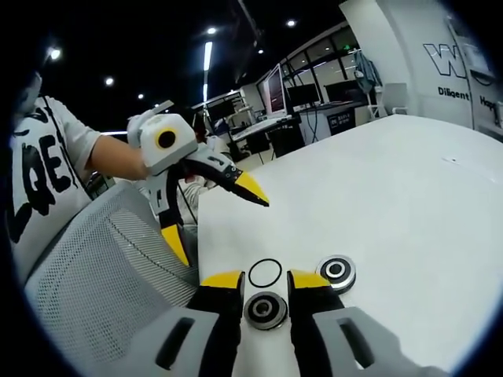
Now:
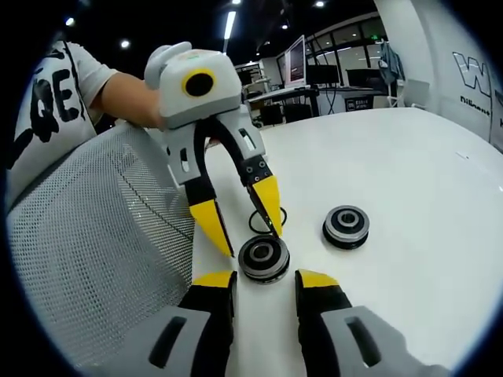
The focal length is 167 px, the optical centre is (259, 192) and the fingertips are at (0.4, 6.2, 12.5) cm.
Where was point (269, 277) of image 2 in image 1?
[270, 327]
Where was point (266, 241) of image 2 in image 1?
[265, 298]
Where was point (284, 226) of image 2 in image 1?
[279, 280]
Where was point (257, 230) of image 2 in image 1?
[256, 284]
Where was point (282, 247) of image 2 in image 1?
[279, 301]
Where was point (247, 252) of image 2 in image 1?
[250, 308]
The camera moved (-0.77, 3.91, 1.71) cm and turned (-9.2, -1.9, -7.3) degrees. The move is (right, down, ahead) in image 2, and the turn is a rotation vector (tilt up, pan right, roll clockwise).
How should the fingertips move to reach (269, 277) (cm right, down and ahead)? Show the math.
Same point in image 1: (270, 327)
Lens distortion: too large to triangulate
Depth by eye ≈ 11.7 cm
Right of the camera ≈ 0.7 cm
Down from the camera ≈ 6.6 cm
From the fingertips = (right, down, depth) - fingertips = (0.7, 6.6, 11.7) - (0.4, 6.2, 12.5) = (0.3, 0.4, -0.8) cm
Between the fingers? yes
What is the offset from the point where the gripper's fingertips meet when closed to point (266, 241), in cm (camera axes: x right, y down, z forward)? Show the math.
Same point in image 1: (265, 298)
Lens distortion: too large to triangulate
Depth by eye ≈ 13.9 cm
Right of the camera = (x - centre x) · depth / focal length = (266 - 259) · 13.9 / 167 = 0.6 cm
Down from the camera = (y - centre y) · depth / focal length = (241 - 192) · 13.9 / 167 = 4.1 cm
From the fingertips = (right, down, depth) - fingertips = (0.6, 4.1, 13.9) - (0.4, 6.2, 12.5) = (0.2, -2.1, 1.4) cm
Between the fingers? no
